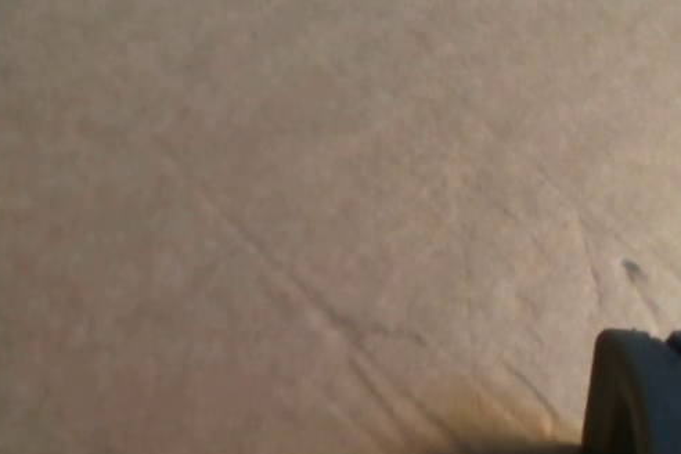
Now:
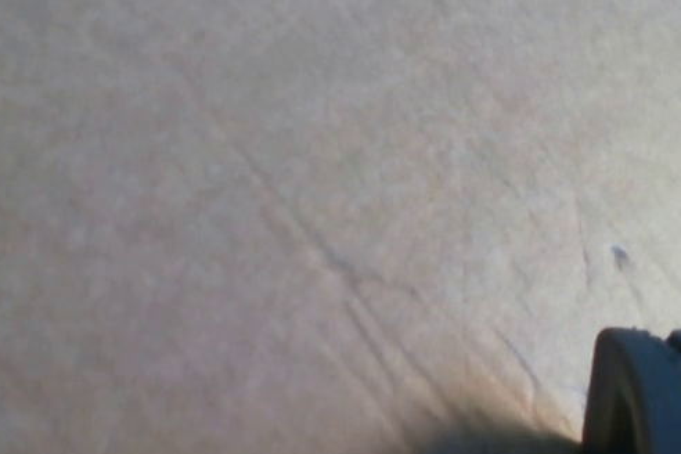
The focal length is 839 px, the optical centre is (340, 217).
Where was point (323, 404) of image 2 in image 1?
out of view
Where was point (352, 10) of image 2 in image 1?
[334, 61]
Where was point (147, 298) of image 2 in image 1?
[152, 384]
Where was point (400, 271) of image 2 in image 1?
[404, 320]
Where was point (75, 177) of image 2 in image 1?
[73, 274]
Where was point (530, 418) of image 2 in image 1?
[551, 451]
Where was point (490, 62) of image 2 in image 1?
[479, 91]
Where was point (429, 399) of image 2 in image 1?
[443, 445]
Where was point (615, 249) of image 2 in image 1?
[625, 263]
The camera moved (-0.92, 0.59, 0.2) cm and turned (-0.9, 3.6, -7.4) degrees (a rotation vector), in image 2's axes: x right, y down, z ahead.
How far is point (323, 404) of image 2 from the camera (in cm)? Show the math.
Match in image 1: out of view, so can't triangulate
Depth: about 10.6 cm
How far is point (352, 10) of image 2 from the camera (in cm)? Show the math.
Match in image 1: (334, 61)
Lens distortion: small
With the camera's turn undone = (334, 61) rotated by (0.9, -3.6, 7.4) degrees = (302, 44)
Disparity in x = 302 - 352 = -50 px
Pixels from centre = 302 - 340 = -38 px
Depth = (focal length * move right - pixels from centre * move ahead) / disparity = (839 * (-0.92) - (-38) * 0.2) / (-50) = (-771.88 - (-7.6)) / (-50) = -764.28 / (-50) = 15.3 cm
